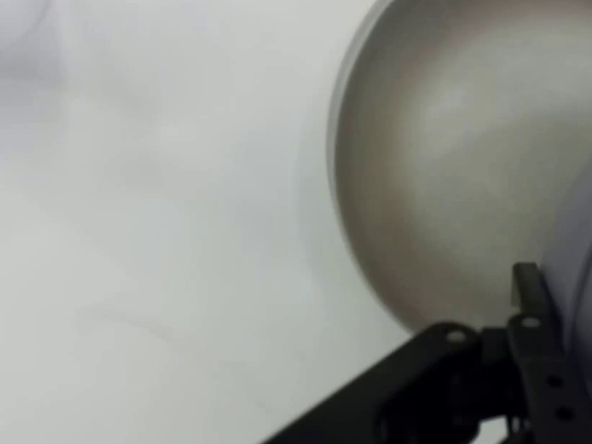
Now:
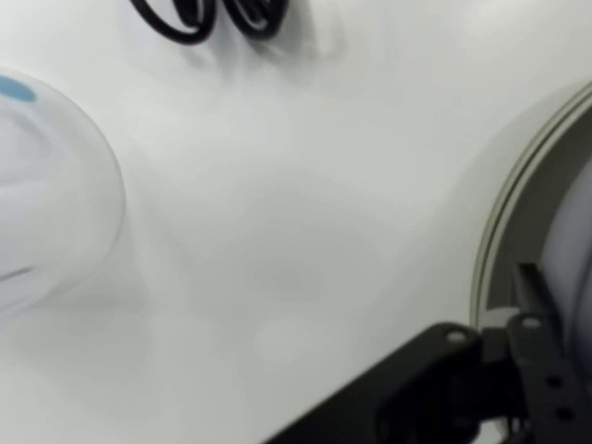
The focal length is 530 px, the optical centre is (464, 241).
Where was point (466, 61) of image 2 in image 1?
out of view
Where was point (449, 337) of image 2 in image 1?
on the gripper
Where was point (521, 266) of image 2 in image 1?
on the gripper
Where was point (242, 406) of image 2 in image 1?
[141, 194]
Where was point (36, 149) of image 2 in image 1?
out of view
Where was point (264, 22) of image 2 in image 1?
out of view
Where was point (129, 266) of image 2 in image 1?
[54, 45]
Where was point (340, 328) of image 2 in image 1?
[235, 142]
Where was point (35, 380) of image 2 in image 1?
out of view
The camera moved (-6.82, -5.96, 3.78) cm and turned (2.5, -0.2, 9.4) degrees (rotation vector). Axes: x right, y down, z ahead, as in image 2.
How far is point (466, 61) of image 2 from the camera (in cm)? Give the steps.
In image 1: out of view, so can't triangulate
Depth by eye ≈ 22.6 cm
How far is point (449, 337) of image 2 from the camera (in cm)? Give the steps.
In image 1: it moves with the camera, so can't triangulate
Depth by eye ≈ 11.9 cm
